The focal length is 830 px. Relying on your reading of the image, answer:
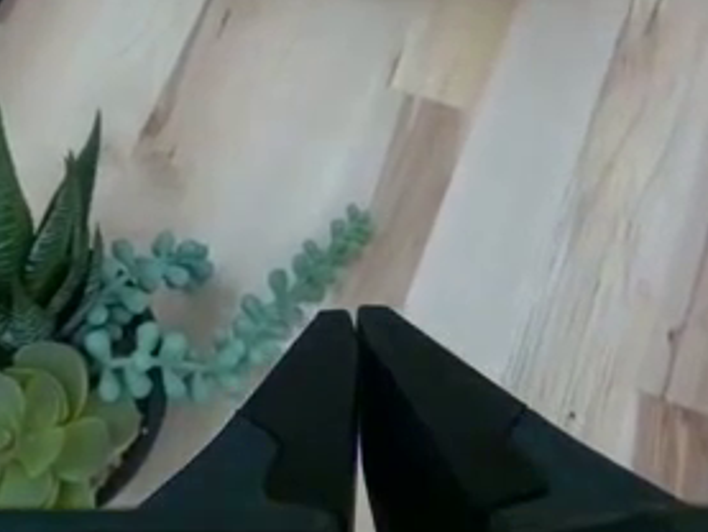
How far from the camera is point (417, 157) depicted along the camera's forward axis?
1.125 ft

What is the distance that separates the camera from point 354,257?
0.334 meters

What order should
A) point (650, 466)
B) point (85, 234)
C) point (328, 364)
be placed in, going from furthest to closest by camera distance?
point (650, 466), point (85, 234), point (328, 364)

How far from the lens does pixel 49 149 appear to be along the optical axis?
0.350m

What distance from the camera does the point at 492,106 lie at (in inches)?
13.65

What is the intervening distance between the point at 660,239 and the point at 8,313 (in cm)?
23.9

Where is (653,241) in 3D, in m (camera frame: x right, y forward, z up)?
(0.114, 0.331, 0.010)

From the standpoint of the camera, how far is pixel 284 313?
0.321 meters

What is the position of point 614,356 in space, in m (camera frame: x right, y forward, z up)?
(0.096, 0.321, -0.033)

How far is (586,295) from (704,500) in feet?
0.263

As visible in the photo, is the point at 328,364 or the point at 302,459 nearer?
the point at 302,459

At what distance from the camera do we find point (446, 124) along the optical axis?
346mm

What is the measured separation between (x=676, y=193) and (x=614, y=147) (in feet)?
0.095

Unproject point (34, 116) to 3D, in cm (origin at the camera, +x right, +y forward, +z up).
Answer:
(-14.3, 35.5, 6.7)

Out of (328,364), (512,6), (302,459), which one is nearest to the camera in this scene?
(302,459)

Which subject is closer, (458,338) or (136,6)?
(458,338)

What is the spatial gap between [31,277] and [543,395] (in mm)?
188

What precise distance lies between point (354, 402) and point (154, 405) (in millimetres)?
207

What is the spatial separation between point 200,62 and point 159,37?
2.4 cm

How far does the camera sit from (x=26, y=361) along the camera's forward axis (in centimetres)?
25.0

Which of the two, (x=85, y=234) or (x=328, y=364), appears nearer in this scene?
(x=328, y=364)

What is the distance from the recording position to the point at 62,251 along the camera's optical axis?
242 millimetres

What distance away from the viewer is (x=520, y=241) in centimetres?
33.3
